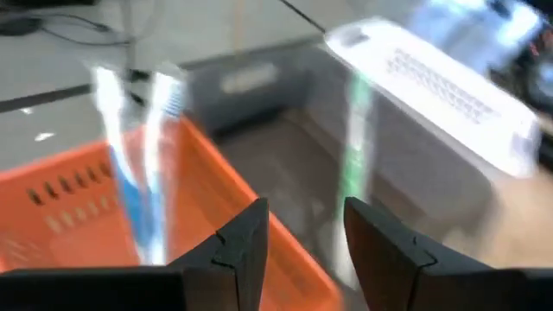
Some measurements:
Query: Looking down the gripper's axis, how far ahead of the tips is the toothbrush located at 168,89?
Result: Approx. 8.2 centimeters.
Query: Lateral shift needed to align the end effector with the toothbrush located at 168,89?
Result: 8.0 centimeters to the left.
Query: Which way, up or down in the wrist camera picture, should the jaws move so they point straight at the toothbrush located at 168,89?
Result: Up.
